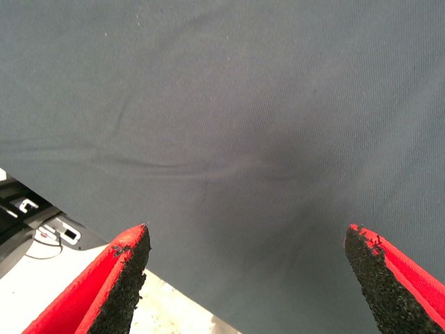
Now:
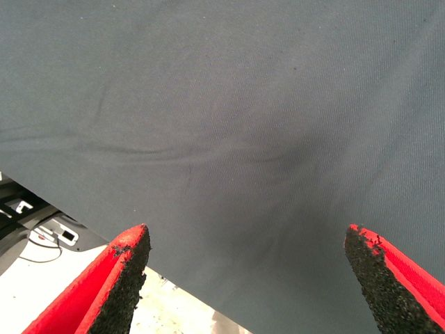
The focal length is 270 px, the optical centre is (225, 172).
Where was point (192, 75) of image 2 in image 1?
[213, 93]
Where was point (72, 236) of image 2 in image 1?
[74, 235]
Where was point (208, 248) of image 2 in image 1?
[219, 262]
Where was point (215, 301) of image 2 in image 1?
[223, 312]
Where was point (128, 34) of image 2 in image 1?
[151, 51]
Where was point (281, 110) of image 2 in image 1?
[299, 131]
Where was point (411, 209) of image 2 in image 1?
[423, 230]
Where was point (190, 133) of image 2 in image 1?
[207, 149]
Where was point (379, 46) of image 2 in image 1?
[399, 72]
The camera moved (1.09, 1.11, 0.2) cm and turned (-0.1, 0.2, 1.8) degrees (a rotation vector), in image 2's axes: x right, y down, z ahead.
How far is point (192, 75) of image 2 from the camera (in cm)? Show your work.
Same point in image 1: (213, 93)
Lens distortion: small
Corrected for the turn = (213, 93) rotated by (0.1, -0.2, -1.8) degrees = (210, 93)
Shift in x = 210 − 192 = 18 px
Pixels from centre = 210 − 225 = -15 px
Depth = (focal length × move right − pixels from centre × move ahead) / shift = (270 × 1.09 − (-15) × 0.2) / 18 = (294.3 − (-3)) / 18 = 297.3 / 18 = 16.5 cm
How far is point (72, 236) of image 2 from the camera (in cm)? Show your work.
Same point in image 1: (74, 235)
Lens distortion: small
Corrected for the turn = (74, 235) rotated by (0.1, -0.2, -1.8) degrees = (75, 239)
Shift in x = 75 − 72 = 3 px, too small to triangulate
Estimated depth ≈ 95.9 cm
